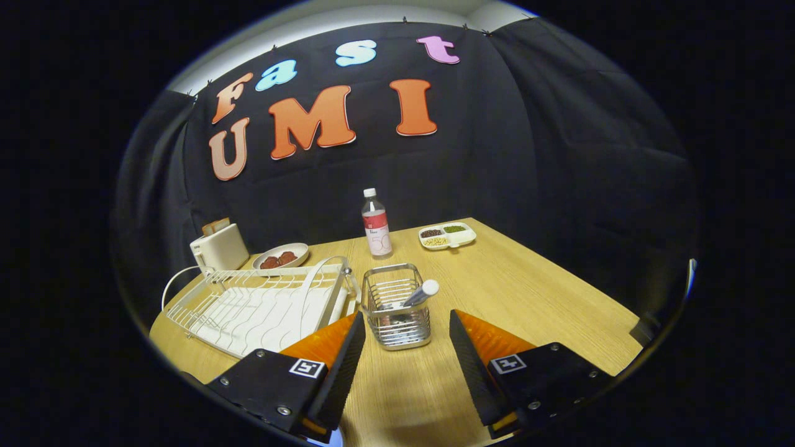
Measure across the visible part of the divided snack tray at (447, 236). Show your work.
True span ≈ 15.1 cm
Edges: (419, 239), (475, 232)
Apparent span = √((475 - 419)² + (239 - 232)²) = 56 px
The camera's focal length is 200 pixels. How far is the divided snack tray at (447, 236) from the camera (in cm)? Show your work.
Depth = focal length · true span / apparent span = 200 · 15.1 / 56 = 53.9 cm
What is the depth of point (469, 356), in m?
0.085
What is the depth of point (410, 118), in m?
0.629
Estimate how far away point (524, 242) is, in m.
0.838
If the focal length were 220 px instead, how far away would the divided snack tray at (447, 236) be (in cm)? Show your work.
Depth = focal length · true span / apparent span = 220 · 15.1 / 56 = 59.3 cm
